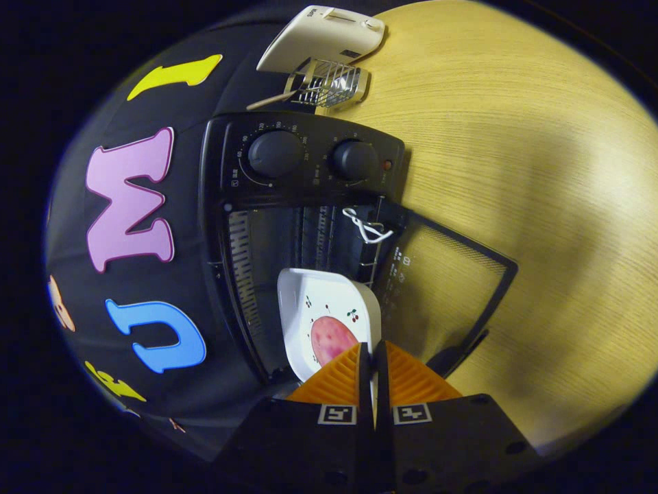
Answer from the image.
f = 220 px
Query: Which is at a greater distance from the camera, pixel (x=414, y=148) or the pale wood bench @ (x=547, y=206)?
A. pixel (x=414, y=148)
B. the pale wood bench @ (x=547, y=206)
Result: A
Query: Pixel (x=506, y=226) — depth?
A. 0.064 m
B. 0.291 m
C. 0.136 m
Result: C
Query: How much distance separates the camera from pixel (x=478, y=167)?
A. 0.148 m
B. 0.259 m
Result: A
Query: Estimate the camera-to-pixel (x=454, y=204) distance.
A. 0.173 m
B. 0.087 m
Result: A
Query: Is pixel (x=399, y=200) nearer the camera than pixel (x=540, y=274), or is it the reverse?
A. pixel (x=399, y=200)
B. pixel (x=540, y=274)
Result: B
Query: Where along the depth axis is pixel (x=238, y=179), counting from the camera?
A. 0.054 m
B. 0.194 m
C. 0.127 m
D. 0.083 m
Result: C
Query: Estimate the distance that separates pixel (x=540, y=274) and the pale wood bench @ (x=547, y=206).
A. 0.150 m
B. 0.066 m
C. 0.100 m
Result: B
